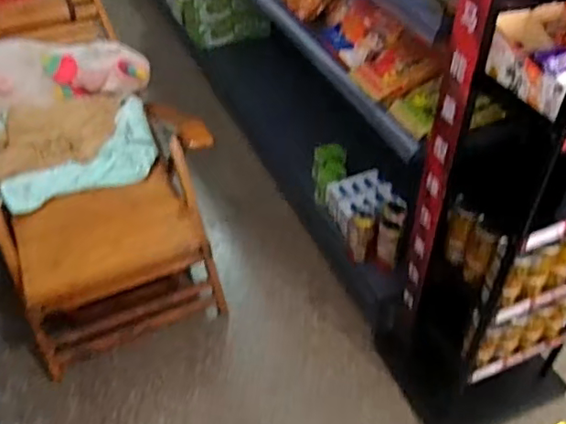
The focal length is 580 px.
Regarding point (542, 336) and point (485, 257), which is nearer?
point (485, 257)

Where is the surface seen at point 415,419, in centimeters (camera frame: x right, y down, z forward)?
(32.4, 51.0, 144.6)

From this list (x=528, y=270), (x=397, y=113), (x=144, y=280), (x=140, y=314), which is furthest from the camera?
(x=140, y=314)

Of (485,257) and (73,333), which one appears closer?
(485,257)

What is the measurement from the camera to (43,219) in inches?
60.81

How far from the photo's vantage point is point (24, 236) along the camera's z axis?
4.914ft

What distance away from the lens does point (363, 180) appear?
66.89 inches

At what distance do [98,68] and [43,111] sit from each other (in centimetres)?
20.1

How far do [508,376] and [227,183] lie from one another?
1108mm

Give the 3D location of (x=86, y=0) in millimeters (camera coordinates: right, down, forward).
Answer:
(-637, -686, 1874)

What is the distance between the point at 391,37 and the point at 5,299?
1.276 meters

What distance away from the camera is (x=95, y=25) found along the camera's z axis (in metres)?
1.873

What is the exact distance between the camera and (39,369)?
5.017 feet

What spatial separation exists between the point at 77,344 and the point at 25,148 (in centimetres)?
56.3

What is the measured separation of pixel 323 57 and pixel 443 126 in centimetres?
51.4

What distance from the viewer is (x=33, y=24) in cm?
179.7

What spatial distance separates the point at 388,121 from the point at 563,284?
19.49 inches

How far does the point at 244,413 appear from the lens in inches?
57.83

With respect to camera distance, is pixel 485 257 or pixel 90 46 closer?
pixel 485 257

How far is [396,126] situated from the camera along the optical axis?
1.271 metres

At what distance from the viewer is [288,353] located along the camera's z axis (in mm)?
1608

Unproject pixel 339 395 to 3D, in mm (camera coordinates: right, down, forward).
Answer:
(146, 475, 1525)

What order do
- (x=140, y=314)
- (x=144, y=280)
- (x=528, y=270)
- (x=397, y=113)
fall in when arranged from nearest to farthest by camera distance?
(x=528, y=270) → (x=397, y=113) → (x=144, y=280) → (x=140, y=314)
